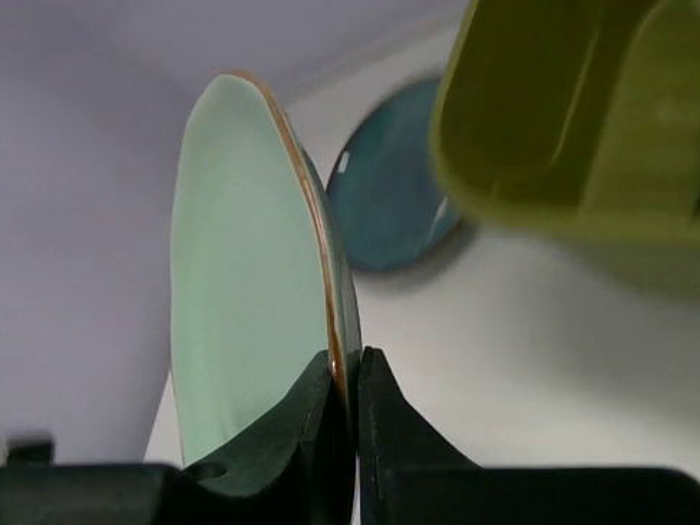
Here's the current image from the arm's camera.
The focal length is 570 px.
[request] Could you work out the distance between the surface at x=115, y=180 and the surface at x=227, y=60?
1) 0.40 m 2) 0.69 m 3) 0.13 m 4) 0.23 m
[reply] 4
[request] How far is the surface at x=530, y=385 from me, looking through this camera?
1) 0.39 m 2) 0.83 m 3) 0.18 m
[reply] 1
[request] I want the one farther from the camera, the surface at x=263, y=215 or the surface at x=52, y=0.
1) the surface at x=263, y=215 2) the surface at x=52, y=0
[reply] 2
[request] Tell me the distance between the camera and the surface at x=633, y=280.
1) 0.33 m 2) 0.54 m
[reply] 1
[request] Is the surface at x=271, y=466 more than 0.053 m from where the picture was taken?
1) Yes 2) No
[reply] 1
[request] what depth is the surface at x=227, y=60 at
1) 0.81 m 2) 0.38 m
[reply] 1
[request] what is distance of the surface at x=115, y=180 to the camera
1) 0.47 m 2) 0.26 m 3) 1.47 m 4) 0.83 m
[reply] 4
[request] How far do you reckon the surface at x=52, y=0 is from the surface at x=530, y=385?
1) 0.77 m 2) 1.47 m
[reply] 1
